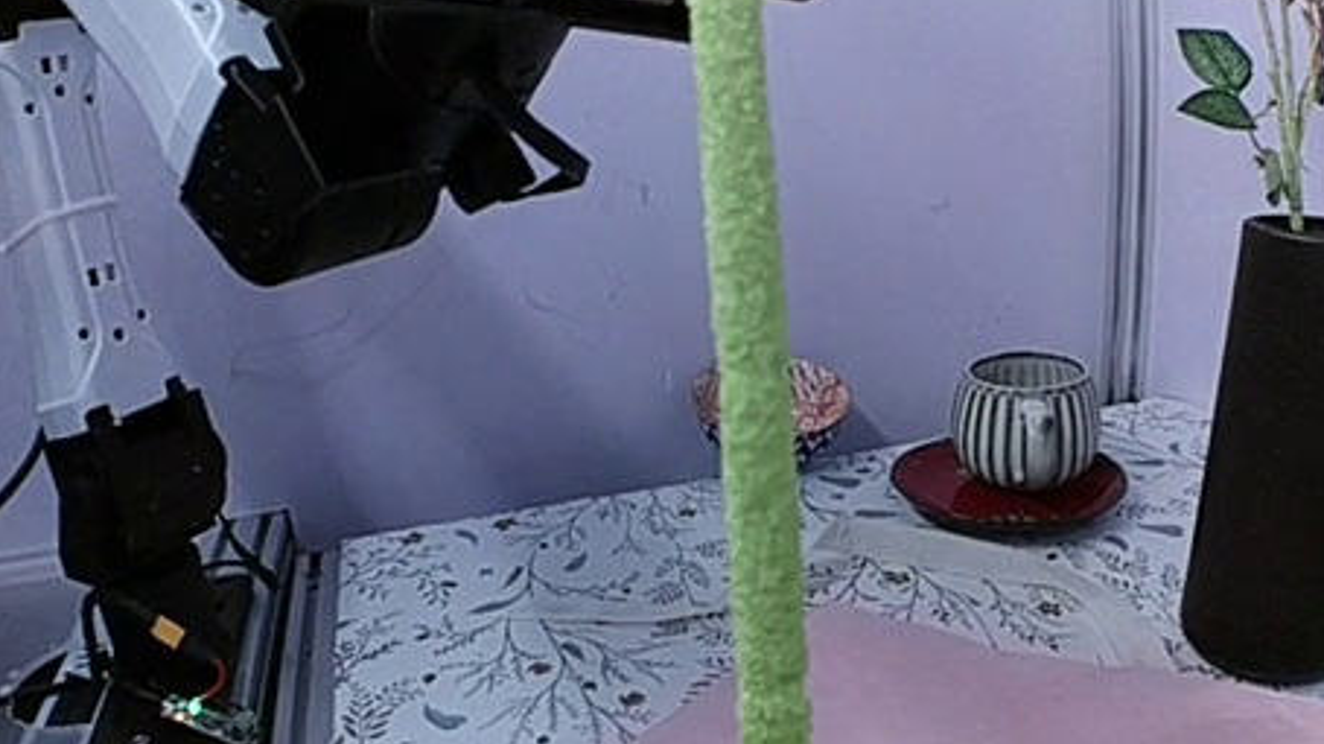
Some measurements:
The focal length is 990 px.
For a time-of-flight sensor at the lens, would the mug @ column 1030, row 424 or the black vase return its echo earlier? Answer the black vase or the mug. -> The black vase
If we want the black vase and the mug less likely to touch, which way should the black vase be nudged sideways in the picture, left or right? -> Right
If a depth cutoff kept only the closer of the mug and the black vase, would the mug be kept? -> No
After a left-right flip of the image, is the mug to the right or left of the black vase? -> Right
